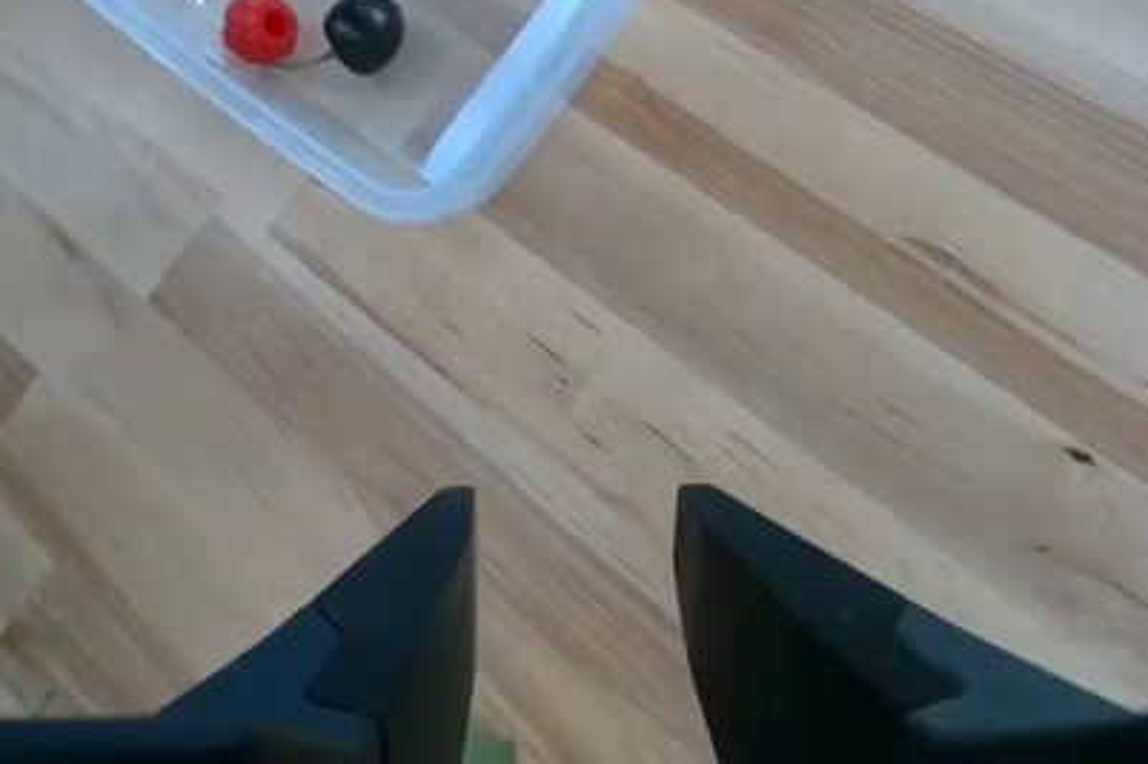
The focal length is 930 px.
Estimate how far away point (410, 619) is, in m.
0.071
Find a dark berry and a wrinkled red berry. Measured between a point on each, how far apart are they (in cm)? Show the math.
Dark berry: pixel (362, 24), depth ≈ 28.6 cm
Wrinkled red berry: pixel (261, 32), depth ≈ 30.0 cm
Offset in the image plane ≈ 3.5 cm
Depth offset = 30.0 - 28.6 = 1.4 cm
Total distance = √(offset in the image plane² + depth offset²) = √(3.5² + 1.4²) = 3.8 cm
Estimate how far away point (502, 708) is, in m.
0.265
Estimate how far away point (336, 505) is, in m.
0.289
